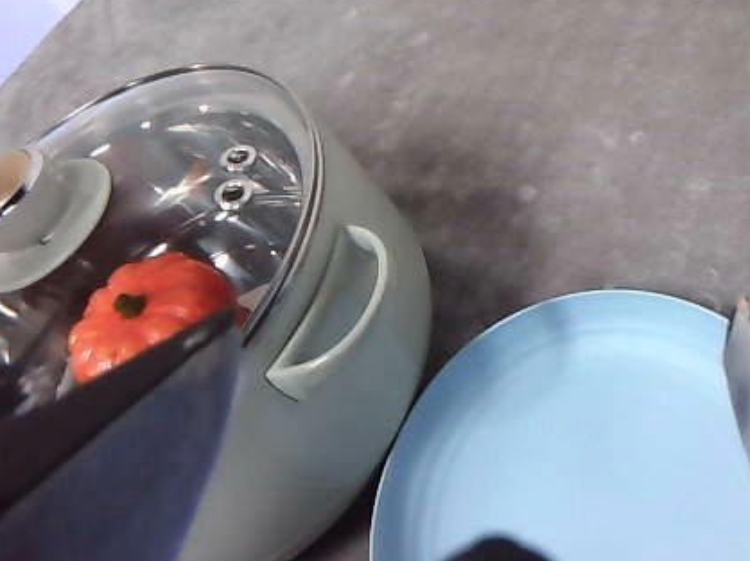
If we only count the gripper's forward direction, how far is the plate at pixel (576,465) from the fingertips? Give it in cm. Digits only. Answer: 17.9
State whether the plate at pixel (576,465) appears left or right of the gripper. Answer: right
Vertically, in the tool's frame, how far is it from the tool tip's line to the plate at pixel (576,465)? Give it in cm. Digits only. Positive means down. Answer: +18.4
